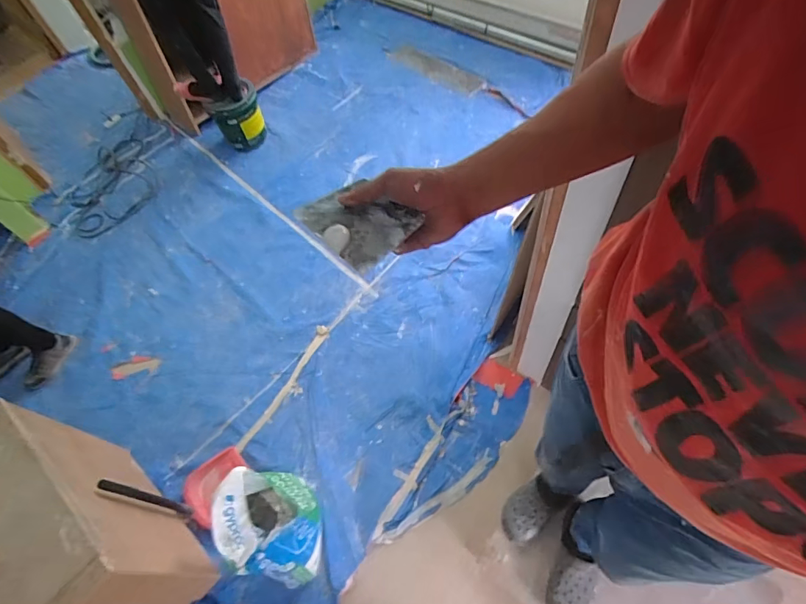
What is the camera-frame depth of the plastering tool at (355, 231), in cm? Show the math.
Opposite edges: (296, 214), (423, 221)
Real span parallel to the image plane ≈ 13.4 cm
Apparent span = √((423 - 296)² + (221 - 214)²) = 127 px
Focal length ≈ 470 px
Depth = focal length · real span / apparent span = 470 · 13.4 / 127 = 49.6 cm
